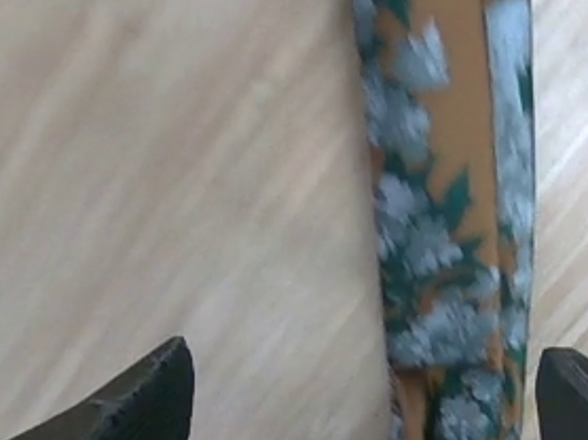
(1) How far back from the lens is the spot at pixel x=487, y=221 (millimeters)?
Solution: 199
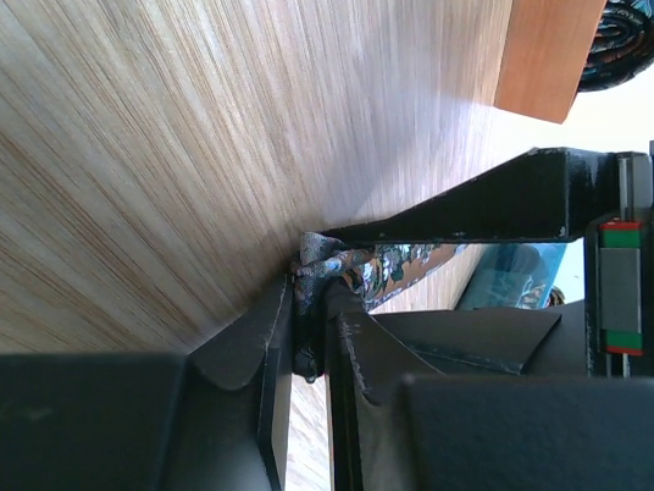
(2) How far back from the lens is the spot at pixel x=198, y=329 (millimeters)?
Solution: 122
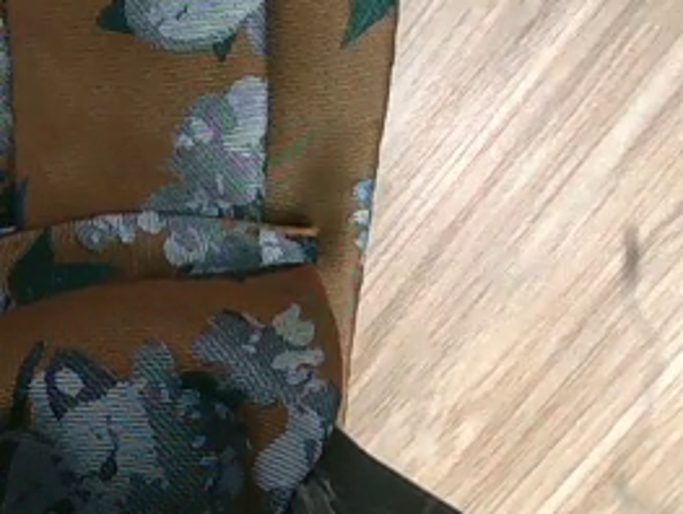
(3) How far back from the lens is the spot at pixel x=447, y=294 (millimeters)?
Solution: 157
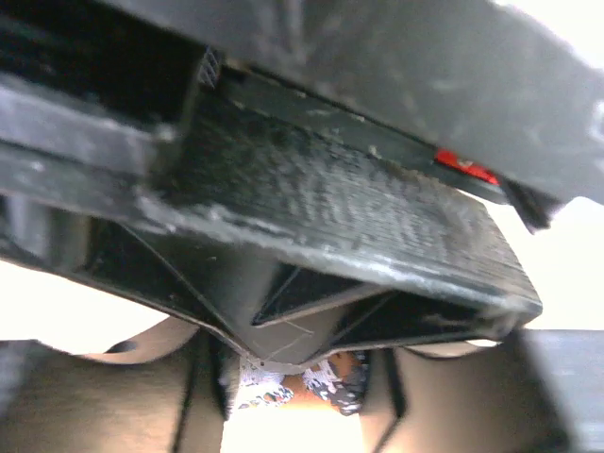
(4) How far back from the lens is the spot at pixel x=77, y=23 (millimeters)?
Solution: 27
